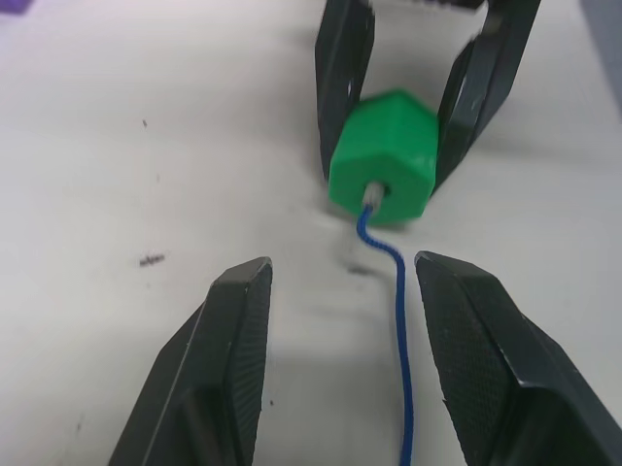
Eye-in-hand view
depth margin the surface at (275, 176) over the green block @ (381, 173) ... 1 inch
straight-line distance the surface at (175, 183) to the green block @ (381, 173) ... 3 inches
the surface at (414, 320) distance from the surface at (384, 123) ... 2 inches
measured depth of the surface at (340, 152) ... 4 inches
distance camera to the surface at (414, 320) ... 4 inches
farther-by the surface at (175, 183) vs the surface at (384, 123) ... 1 inch
